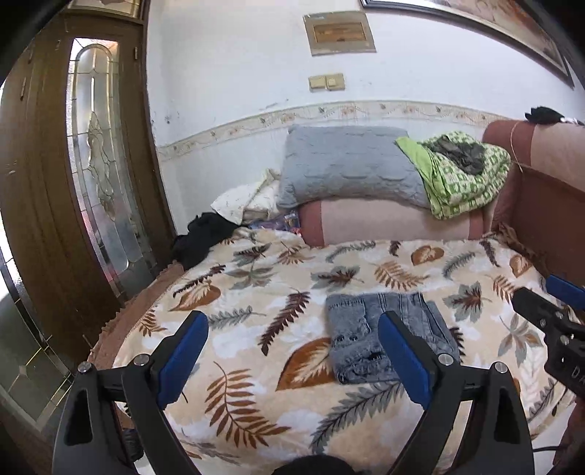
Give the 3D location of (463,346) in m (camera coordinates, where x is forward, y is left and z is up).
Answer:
(0.328, -0.351, -0.194)

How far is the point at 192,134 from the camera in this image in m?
1.105

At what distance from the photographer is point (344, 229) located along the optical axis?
2.781ft

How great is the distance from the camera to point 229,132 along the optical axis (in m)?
1.064

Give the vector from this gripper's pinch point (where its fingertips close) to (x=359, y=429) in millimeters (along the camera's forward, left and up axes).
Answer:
(119, -104, -236)

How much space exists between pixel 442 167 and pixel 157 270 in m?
1.514

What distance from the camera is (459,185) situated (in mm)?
590

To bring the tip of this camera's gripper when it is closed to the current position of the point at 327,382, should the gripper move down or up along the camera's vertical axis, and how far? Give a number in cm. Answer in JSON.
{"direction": "down", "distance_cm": 19.1}

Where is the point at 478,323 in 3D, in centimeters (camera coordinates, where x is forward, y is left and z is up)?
(36.1, -42.8, -16.7)

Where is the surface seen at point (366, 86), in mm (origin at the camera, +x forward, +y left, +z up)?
(817, -359, 793)

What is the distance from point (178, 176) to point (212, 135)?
0.366 m

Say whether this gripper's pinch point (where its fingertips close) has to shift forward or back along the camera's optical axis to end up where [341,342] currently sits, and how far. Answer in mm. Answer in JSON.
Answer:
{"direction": "forward", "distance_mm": 240}

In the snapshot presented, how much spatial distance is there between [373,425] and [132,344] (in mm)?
551

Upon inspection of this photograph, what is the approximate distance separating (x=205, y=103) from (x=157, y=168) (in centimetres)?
48.0

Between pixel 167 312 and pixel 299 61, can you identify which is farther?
pixel 299 61

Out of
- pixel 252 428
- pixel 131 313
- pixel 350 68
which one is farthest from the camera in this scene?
pixel 350 68

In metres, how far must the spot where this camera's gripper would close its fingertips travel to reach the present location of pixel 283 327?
0.380

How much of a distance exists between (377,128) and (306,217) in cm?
52.5

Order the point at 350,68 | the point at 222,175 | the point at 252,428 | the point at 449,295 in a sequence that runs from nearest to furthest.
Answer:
1. the point at 252,428
2. the point at 449,295
3. the point at 350,68
4. the point at 222,175

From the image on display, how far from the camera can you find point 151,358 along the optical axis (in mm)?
68

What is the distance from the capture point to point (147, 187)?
108.2 cm

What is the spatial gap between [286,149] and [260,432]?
0.990 metres

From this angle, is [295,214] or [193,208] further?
[193,208]

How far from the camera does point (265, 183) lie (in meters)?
0.961

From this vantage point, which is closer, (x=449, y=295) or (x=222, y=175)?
(x=449, y=295)

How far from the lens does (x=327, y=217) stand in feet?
2.809

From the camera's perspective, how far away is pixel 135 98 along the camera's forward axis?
0.847 meters
